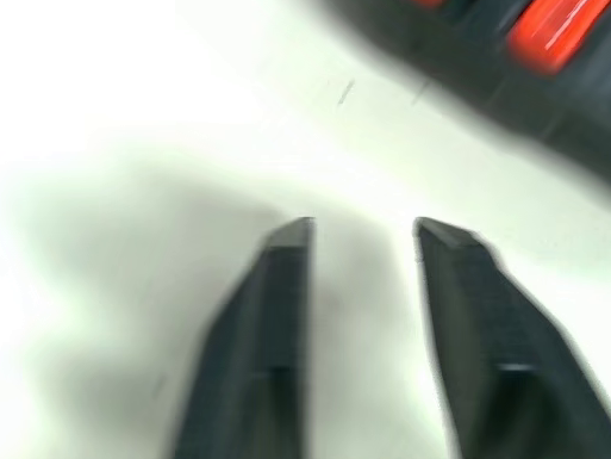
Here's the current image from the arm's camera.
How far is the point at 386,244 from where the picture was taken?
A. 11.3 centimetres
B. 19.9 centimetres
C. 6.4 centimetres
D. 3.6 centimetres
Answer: A. 11.3 centimetres
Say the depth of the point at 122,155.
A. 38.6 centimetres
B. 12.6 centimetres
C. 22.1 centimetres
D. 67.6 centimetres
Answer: B. 12.6 centimetres
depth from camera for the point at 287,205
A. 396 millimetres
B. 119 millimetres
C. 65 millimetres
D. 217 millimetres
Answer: B. 119 millimetres
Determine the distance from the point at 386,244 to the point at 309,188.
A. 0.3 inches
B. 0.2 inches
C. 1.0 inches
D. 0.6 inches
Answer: C. 1.0 inches
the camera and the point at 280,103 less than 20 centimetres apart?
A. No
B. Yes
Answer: B. Yes
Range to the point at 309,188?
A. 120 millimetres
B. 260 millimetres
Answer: A. 120 millimetres
